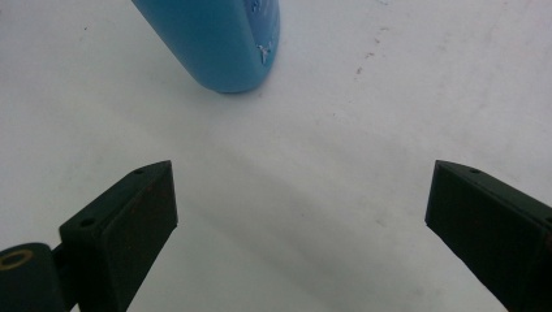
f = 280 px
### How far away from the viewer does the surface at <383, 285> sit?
13.6 cm

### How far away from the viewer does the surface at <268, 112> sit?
15.8 cm

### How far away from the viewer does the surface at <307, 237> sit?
14.4 cm

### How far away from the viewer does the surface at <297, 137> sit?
15.4 cm

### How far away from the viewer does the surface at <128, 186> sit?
7.4 cm

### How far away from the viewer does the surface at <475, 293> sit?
13.2 cm

